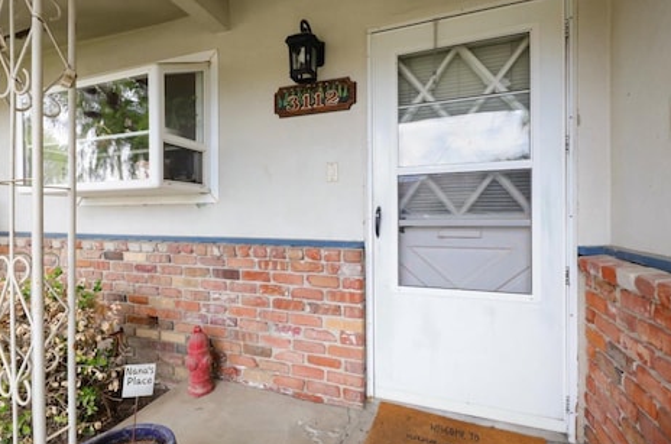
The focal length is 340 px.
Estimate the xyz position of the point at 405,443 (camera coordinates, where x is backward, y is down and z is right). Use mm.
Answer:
(-1798, 1120, 345)

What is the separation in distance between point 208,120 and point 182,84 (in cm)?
29

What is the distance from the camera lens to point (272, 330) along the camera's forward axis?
7.33 feet

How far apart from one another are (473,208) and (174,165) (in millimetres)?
1864

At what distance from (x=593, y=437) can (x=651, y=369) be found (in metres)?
0.68

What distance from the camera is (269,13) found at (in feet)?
7.24

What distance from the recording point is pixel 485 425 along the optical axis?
193cm

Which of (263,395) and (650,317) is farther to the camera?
(263,395)

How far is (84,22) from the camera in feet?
7.85

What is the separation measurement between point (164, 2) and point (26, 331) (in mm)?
2180

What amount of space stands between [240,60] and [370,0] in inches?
36.0

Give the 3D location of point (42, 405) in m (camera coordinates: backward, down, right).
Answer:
(-1.17, 0.66, -1.05)

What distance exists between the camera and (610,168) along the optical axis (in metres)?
1.75

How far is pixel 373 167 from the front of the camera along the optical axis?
206 cm

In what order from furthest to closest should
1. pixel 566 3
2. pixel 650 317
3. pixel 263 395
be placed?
1. pixel 263 395
2. pixel 566 3
3. pixel 650 317

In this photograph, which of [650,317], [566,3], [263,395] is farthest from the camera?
[263,395]

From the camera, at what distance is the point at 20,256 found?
1.22 m

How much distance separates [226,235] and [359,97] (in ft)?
4.17

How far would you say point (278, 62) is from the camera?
2.20 meters

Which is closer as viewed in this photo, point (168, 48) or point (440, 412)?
point (440, 412)

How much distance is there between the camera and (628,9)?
157 cm

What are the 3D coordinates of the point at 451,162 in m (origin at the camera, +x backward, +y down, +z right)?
(-1.97, -0.34, 0.64)

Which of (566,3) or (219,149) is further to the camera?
(219,149)
